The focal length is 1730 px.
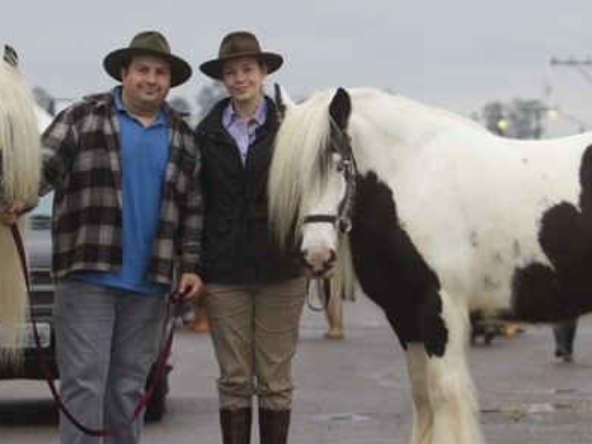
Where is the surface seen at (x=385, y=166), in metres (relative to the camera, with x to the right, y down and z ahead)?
(0.49, -0.30, 9.38)

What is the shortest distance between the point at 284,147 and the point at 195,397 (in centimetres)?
788

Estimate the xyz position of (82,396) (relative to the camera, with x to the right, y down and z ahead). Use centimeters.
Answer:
(-108, 88, 876)

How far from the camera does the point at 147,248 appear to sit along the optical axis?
8913 millimetres

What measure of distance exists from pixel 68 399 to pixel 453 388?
1.98 m

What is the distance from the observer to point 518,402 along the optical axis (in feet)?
52.0

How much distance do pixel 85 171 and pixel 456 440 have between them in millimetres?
2352

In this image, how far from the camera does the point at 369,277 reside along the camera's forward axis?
942cm

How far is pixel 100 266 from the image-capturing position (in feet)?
28.6

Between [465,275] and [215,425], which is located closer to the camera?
[465,275]

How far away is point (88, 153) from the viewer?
880 centimetres

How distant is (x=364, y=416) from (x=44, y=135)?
20.8ft

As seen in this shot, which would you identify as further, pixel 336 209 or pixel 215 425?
pixel 215 425

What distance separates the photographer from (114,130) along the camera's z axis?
8856 mm

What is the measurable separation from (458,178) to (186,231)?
4.91 ft

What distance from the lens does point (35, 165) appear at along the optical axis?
8616mm

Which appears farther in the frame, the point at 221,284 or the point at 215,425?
the point at 215,425

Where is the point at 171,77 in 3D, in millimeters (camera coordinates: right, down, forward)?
(-654, -757, 9105)

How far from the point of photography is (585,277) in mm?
9328

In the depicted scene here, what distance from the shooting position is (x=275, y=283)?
356 inches

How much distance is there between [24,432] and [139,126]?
4.85 m
